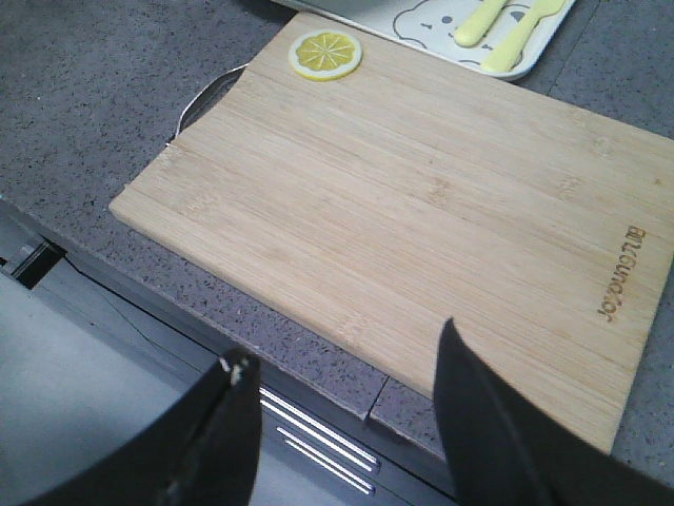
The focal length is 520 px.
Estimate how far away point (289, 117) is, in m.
0.385
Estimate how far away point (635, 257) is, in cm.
31.3
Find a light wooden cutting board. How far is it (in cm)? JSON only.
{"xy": [413, 192], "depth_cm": 34.5}
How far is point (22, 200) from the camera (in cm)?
37.4
